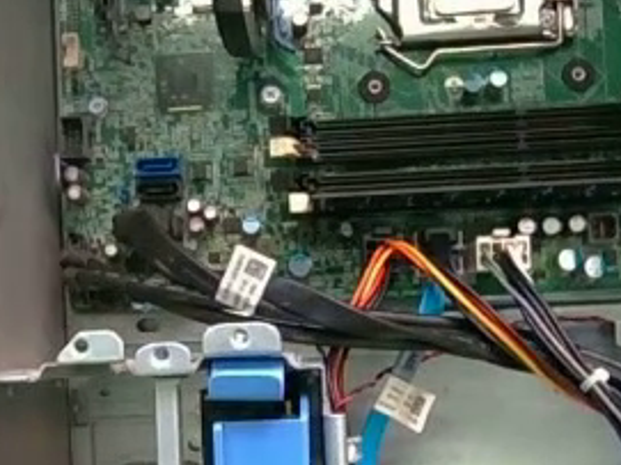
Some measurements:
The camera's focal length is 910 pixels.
The photo places the point at (539,161) at a depth of 34.1 centimetres.
In the real scene, the point at (246,14) and the point at (539,161) are separated by 12.2 centimetres, point to point.
From the lens, the point at (615,8) is about 35.6 centimetres away.
The depth of the point at (246,14) is 29.1 centimetres.
The distance of the point at (390,17) from the point at (590,122) is about 8.3 centimetres.
The depth of the point at (191,97) is 35.0 centimetres.
The depth of the point at (173,111) is 35.0 centimetres.
The distance from the point at (615,8) to the point at (173,111) is 16.8 centimetres.
